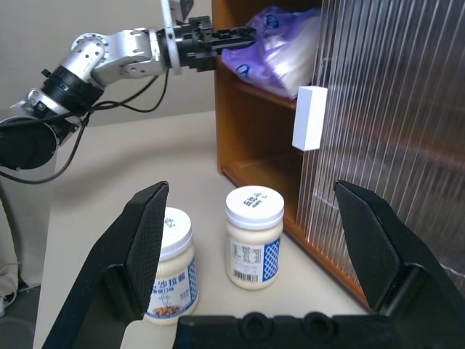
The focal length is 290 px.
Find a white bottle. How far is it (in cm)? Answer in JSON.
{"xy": [254, 207], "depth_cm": 23.9}
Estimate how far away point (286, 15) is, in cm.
29.5
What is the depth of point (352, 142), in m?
0.223
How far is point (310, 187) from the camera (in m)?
0.278
